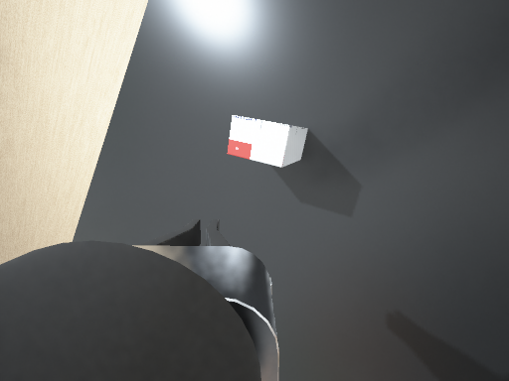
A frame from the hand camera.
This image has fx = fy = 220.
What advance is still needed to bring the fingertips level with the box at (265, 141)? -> 8.4cm.
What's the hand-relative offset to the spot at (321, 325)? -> Right: 14.8cm, then down: 22.1cm, then forward: 16.8cm.
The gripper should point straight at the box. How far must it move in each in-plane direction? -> Right: 4.9cm, then up: 7.2cm.
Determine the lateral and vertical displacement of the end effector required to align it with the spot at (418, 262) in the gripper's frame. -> Right: 24.9cm, then down: 8.0cm.
